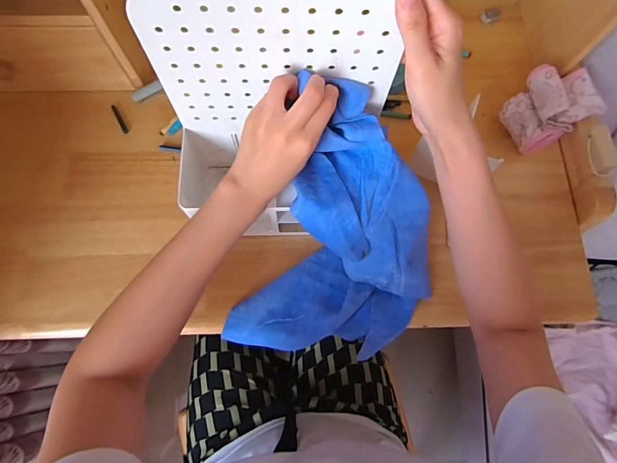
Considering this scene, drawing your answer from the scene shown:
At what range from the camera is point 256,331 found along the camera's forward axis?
0.468 metres

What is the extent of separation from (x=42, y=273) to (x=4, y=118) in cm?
24.9

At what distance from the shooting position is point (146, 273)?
1.185 feet

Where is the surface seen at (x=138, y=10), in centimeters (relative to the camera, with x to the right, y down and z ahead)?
(-12.7, -16.4, 27.8)

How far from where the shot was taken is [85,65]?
0.518 metres

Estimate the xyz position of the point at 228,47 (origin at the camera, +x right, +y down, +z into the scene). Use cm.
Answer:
(-6.7, -15.5, 31.3)

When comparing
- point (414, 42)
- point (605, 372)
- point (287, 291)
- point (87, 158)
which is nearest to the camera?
point (414, 42)

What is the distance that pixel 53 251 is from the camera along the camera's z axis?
1.579 feet

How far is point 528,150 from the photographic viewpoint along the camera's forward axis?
0.517 meters

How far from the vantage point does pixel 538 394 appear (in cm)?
31.2

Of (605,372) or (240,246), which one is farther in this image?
(605,372)

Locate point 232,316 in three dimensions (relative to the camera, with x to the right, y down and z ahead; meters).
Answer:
(-0.095, 0.106, 0.468)

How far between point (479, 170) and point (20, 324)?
54.6 centimetres

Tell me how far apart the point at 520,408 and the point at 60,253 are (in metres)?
0.541

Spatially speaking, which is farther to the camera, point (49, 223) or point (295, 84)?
point (49, 223)

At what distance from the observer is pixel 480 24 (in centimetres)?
60.2

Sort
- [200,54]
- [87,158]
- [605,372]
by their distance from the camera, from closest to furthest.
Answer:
[200,54]
[87,158]
[605,372]

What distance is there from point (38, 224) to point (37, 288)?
0.084 m

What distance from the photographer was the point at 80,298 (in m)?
0.469

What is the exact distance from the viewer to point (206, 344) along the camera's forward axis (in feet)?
2.313

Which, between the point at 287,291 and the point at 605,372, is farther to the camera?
the point at 605,372

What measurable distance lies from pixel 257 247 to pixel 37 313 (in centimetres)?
28.2

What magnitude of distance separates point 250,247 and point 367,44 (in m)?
0.287
